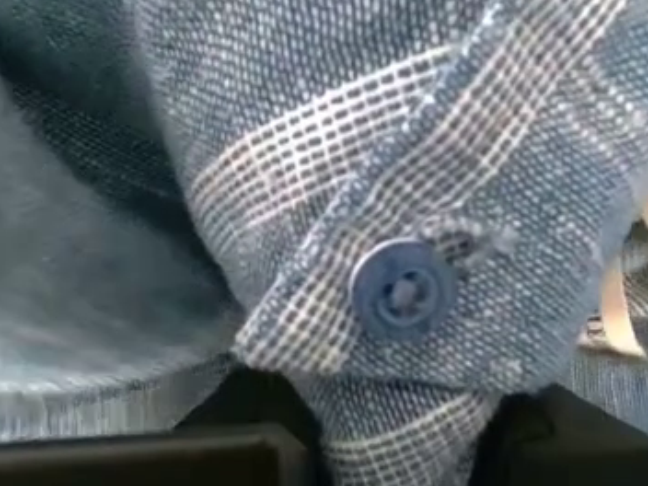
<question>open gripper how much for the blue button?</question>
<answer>1.2 cm.</answer>
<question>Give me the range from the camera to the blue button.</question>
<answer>6.4 cm.</answer>
